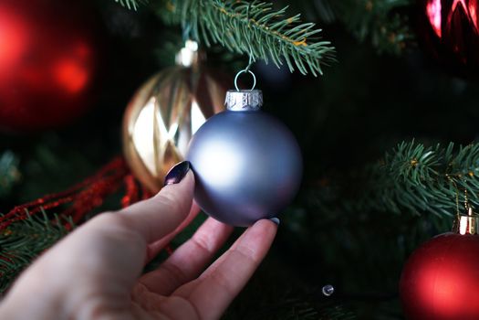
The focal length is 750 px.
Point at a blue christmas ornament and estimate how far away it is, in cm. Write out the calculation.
Position in the image: (244, 163)
Endpoints: (243, 91), (246, 225)
Size in the image = √((246 − 243)² + (225 − 91)²) = 134 px
Actual size ≈ 6.6 cm
Depth = focal length × actual size / size in the image = 750 × 6.6 / 134 = 36.9 cm
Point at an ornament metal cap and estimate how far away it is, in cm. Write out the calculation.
Position in the image: (244, 100)
Endpoints: (224, 101), (262, 99)
Size in the image = √((262 − 224)² + (101 − 99)²) = 38 px
Actual size ≈ 1.9 cm
Depth = focal length × actual size / size in the image = 750 × 1.9 / 38 = 37.5 cm
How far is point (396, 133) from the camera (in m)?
0.574
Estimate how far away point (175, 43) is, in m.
0.504
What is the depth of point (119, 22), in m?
0.551
